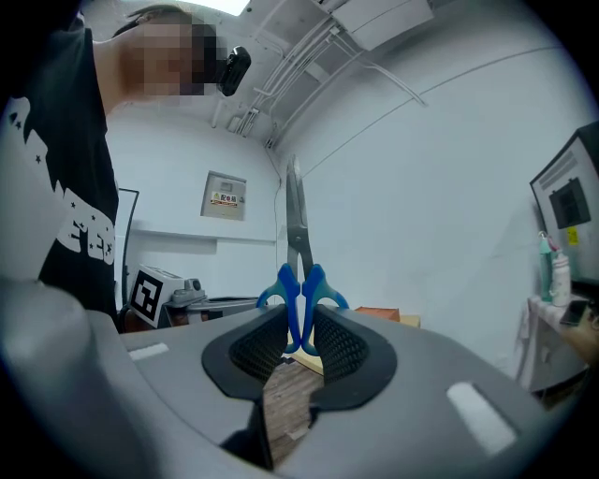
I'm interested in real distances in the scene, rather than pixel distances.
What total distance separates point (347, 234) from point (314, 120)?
1.466 meters

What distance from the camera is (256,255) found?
1.509 m

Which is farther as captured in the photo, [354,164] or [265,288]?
[265,288]

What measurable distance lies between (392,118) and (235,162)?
1.731 meters

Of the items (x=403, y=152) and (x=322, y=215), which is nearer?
(x=403, y=152)

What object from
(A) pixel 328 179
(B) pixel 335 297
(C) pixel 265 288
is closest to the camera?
(B) pixel 335 297

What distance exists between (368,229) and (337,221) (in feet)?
0.929

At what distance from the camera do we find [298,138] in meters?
1.665

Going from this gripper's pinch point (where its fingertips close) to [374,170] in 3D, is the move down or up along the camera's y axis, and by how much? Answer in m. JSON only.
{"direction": "up", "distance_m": 0.533}

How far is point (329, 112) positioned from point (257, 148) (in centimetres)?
114.9

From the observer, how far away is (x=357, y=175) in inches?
39.41

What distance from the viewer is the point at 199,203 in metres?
1.233

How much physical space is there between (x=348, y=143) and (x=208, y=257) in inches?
66.59

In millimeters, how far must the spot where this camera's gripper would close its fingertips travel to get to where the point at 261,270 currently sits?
1479

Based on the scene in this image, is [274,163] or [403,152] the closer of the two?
[403,152]

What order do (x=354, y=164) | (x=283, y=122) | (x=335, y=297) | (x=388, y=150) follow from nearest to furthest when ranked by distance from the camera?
(x=335, y=297) < (x=388, y=150) < (x=354, y=164) < (x=283, y=122)

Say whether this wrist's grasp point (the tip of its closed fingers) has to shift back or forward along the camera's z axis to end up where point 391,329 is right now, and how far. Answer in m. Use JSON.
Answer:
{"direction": "back", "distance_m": 0.041}

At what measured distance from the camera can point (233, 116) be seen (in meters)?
1.441

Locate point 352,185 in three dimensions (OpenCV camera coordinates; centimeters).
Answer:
(40.1, -41.0, 103.1)

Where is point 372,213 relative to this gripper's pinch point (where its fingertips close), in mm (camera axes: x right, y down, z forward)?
(497, -219, 789)

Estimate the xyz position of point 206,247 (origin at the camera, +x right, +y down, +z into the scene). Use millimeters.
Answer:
(-951, 95, 1262)

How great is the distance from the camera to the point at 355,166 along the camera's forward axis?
3.327 feet

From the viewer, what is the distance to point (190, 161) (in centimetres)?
122.8

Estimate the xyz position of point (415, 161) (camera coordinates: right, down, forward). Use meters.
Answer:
(0.701, -0.472, 0.665)

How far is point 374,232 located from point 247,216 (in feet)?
4.235

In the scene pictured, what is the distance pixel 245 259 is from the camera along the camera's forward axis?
1.427 metres

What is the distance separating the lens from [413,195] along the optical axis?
68.7 centimetres
